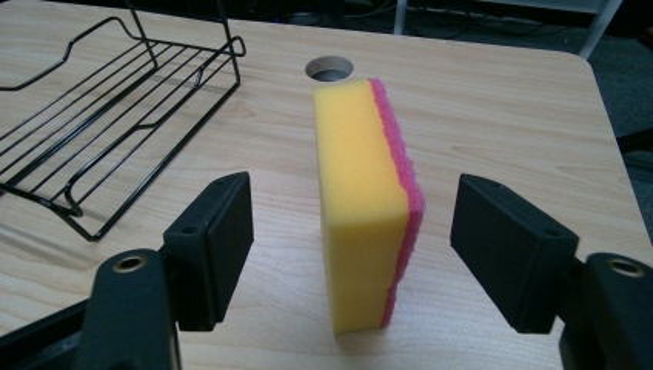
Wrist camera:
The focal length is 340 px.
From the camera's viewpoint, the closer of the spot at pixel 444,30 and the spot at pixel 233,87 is the spot at pixel 233,87.
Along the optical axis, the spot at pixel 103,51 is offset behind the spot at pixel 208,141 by 11 cm.
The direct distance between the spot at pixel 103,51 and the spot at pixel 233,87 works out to 20 cm.
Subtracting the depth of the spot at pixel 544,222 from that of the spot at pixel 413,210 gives 2 cm.
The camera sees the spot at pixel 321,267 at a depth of 21 cm.
